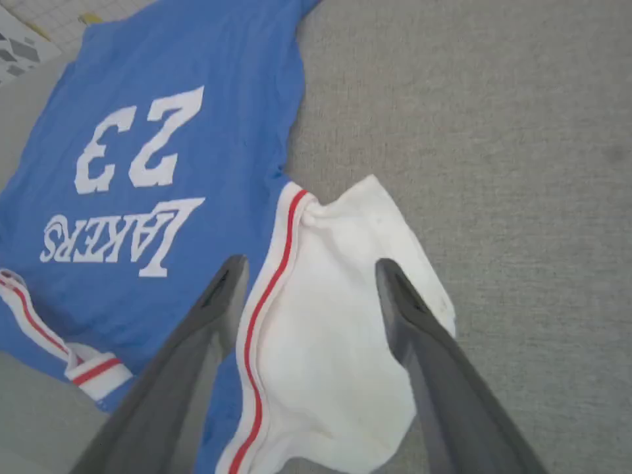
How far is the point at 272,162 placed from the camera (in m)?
0.214

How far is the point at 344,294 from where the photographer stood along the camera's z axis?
0.176 m

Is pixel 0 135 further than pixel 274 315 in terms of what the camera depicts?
Yes

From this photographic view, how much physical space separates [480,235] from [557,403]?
7.7cm

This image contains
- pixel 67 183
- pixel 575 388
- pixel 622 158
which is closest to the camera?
pixel 575 388

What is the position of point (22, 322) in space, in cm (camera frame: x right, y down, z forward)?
(-21.4, 6.2, 22.1)

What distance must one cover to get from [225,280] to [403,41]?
0.207 m

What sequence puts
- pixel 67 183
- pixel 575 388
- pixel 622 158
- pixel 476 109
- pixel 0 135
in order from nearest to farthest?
pixel 575 388 < pixel 622 158 < pixel 476 109 < pixel 67 183 < pixel 0 135

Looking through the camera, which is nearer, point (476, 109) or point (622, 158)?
point (622, 158)

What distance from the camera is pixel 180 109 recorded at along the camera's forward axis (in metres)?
0.268

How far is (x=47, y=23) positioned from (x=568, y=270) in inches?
55.26

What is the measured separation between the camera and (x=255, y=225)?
0.205m

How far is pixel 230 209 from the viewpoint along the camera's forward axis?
0.219m

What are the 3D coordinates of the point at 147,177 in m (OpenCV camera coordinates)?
(-0.135, -0.048, 0.255)

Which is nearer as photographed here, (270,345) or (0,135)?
(270,345)

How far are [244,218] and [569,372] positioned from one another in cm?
18.1

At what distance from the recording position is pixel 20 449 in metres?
0.235

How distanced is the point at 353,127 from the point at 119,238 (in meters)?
0.196

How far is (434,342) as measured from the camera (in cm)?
7.7

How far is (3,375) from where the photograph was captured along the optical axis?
266 mm

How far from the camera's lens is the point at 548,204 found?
159mm

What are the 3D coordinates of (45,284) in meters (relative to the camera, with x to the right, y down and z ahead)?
(-0.233, 0.041, 0.265)

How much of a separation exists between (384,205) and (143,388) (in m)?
0.146
